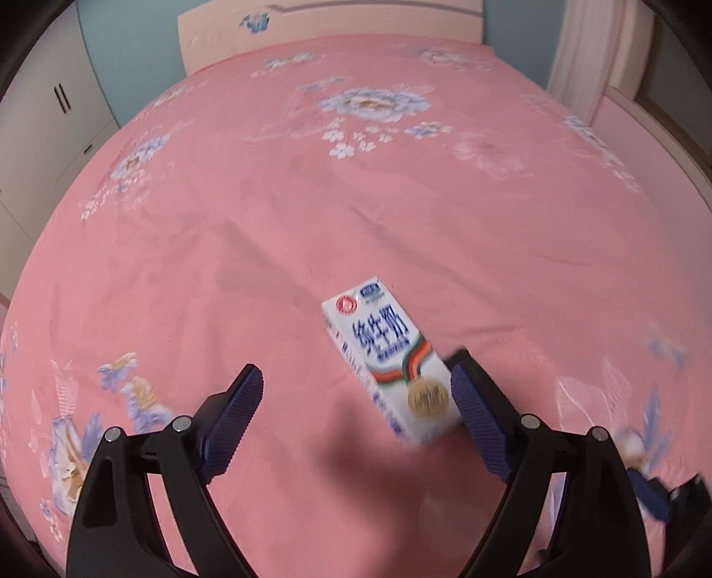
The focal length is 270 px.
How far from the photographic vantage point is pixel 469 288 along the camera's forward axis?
0.232 meters

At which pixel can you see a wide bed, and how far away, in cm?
[356, 214], 28.6 cm

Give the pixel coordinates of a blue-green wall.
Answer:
[134, 45]

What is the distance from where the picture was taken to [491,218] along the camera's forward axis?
0.276 metres

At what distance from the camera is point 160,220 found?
0.312 m

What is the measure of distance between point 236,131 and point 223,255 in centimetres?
33.1

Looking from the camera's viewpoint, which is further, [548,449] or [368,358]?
[368,358]

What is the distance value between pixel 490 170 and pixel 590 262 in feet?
0.606

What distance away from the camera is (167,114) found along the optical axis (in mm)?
623

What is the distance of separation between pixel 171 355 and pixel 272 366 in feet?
0.359

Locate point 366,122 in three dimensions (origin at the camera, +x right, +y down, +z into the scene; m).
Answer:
(0.012, -0.295, 0.399)

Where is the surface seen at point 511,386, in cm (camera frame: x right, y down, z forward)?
(12.3, 7.3, 18.7)

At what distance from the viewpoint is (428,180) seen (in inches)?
12.23

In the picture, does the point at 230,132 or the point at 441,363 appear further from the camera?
the point at 230,132

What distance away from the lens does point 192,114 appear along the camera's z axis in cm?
54.8

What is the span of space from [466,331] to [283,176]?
0.291 m

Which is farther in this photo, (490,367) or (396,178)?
(396,178)

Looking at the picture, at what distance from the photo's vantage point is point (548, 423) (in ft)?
0.548

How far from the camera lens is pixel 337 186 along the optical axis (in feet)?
1.027
